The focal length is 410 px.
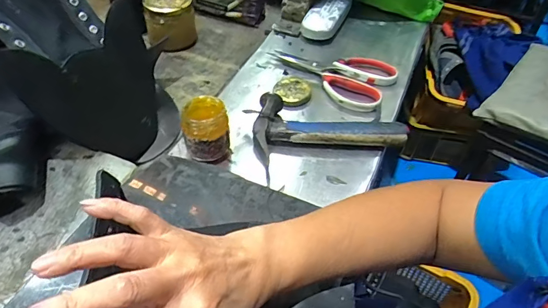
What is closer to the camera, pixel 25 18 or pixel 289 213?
pixel 289 213

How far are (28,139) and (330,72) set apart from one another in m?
0.435

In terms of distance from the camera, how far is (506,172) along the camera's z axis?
1.621 m

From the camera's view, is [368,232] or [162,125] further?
[162,125]

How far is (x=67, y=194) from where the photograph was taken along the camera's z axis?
0.462m

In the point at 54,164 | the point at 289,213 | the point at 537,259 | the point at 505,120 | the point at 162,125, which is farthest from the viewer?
the point at 505,120

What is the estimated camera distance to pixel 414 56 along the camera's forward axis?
73.7 centimetres

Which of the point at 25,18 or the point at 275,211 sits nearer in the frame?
the point at 275,211

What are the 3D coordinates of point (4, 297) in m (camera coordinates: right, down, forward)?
(-0.248, 0.132, 0.381)

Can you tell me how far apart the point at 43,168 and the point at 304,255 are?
346 millimetres

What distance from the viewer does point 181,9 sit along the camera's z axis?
0.711 m

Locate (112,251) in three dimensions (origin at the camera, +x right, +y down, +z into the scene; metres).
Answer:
(-0.087, 0.052, 0.222)

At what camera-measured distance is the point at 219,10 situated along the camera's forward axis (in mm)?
816

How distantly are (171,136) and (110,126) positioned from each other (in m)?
0.095

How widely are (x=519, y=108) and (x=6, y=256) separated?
3.285 ft

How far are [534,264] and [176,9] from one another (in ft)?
2.090

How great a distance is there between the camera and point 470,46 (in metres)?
1.499

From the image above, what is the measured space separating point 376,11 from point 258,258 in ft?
2.152

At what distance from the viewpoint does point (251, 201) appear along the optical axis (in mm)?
453

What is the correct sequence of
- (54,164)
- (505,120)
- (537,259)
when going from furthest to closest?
1. (505,120)
2. (54,164)
3. (537,259)

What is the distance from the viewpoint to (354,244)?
0.326m

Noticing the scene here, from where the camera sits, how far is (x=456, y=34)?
60.54 inches

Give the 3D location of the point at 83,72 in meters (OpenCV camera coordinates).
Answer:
(-0.237, -0.101, 0.514)
